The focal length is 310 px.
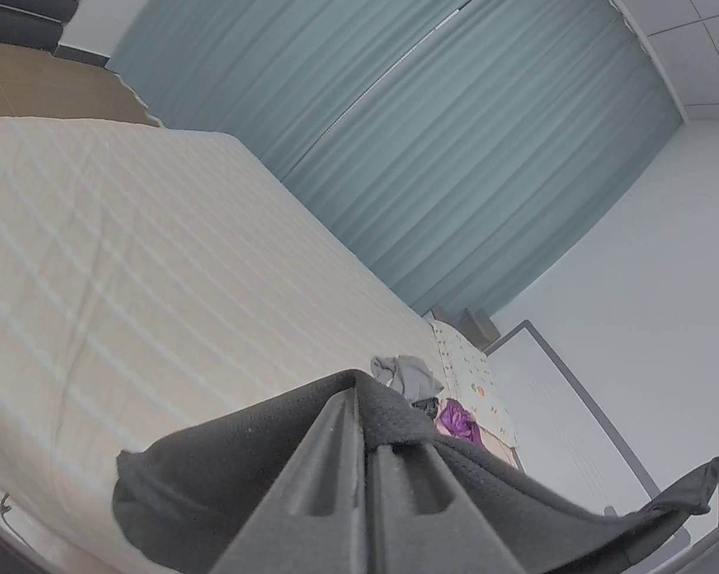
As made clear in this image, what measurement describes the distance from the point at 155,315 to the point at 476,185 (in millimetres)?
1782

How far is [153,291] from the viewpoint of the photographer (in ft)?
1.64

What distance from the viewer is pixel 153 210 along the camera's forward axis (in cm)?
61.4

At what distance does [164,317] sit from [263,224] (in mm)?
602

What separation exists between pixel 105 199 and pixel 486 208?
1879 millimetres

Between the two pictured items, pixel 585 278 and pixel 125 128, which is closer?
pixel 125 128

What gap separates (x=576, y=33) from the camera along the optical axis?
4.104ft

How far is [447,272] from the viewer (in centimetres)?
198.6

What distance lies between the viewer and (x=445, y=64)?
1428 millimetres

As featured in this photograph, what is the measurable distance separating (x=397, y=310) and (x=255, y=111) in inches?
56.17

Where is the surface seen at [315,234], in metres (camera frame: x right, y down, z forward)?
(-0.201, -0.236, 1.376)

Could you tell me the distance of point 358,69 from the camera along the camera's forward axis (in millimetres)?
1467

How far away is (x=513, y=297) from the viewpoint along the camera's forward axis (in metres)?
2.04

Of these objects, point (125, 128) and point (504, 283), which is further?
point (504, 283)

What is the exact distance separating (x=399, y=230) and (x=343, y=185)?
1.481ft

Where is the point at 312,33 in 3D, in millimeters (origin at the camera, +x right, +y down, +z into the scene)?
(-282, -1446, 1378)

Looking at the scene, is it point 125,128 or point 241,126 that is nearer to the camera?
point 125,128

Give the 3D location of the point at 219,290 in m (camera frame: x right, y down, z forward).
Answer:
(-0.309, 0.014, 0.645)

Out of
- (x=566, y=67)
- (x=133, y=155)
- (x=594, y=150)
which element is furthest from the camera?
(x=594, y=150)

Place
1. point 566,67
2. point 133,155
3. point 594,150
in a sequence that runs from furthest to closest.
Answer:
point 594,150 → point 566,67 → point 133,155

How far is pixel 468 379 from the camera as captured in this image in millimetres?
1305

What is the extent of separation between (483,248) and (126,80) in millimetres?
2728

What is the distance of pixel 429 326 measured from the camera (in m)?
1.76
